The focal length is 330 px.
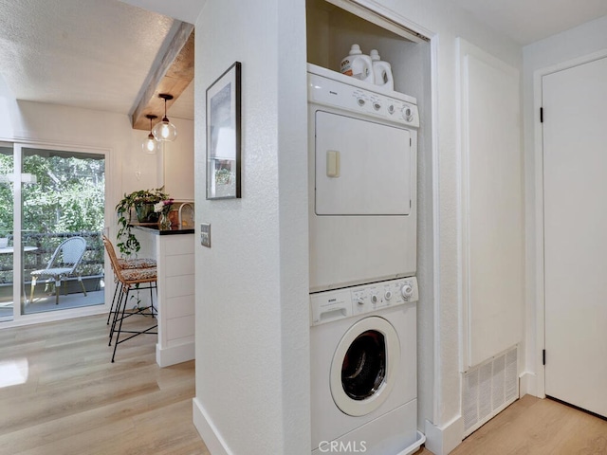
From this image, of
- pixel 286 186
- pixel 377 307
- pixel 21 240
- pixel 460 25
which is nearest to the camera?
pixel 286 186

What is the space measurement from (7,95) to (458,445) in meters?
5.00

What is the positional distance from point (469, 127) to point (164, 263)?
2333mm

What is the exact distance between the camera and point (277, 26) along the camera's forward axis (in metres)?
1.12

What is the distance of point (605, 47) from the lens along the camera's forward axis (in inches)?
73.6

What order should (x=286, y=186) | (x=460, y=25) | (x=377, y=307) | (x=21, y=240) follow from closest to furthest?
(x=286, y=186), (x=377, y=307), (x=460, y=25), (x=21, y=240)

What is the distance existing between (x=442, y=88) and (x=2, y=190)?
174 inches

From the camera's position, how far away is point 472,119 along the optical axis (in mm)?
1791

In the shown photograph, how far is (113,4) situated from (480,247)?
2.58 m

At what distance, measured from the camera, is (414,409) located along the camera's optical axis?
1.67 meters

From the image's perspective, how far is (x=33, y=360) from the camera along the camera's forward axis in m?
2.73

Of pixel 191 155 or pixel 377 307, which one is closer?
pixel 377 307

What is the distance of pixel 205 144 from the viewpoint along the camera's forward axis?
67.0 inches

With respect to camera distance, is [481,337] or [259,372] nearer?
[259,372]

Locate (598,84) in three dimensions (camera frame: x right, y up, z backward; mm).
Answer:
(1703, 823, -1895)

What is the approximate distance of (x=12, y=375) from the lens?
2477 millimetres

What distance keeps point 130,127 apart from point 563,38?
4334mm

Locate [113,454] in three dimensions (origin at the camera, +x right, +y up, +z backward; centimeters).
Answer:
(-96, -114, -165)

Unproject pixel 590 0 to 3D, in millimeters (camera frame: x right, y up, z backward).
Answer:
(1502, 1189, -1721)

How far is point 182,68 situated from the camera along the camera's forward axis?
243 centimetres

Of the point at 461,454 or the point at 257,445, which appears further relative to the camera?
the point at 461,454

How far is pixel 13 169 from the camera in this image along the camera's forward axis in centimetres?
359

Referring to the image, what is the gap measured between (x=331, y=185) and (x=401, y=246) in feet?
1.71
